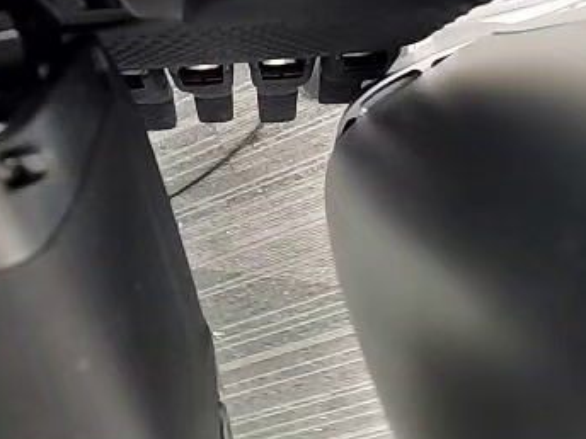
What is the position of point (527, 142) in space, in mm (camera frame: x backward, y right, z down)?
(-84, 36, -12)

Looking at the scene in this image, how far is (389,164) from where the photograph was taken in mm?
98

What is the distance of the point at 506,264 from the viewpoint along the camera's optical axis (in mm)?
73

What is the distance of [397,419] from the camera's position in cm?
8.5

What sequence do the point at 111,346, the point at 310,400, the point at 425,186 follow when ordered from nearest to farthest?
the point at 111,346 → the point at 425,186 → the point at 310,400

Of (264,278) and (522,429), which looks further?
(264,278)

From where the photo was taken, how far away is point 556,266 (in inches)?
2.72

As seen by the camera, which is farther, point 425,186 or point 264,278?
point 264,278

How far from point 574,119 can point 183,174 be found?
593mm

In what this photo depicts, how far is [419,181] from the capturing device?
90mm

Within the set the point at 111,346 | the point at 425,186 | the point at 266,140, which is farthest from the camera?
the point at 266,140

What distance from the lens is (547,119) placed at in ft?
0.28

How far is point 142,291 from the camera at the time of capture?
6.7 cm

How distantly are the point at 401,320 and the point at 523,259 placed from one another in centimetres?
2.2

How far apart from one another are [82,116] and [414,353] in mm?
59

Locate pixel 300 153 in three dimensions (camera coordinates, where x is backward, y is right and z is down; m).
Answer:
(-0.639, 0.009, -0.081)

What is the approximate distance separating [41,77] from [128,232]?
0.02 m

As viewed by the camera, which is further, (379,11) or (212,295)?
(212,295)

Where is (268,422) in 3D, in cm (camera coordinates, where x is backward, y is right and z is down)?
(-73.4, -3.6, 28.3)

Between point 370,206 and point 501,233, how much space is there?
2.6 centimetres

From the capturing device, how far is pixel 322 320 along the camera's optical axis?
69.8cm

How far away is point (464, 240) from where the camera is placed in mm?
79

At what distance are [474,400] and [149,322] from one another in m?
0.04
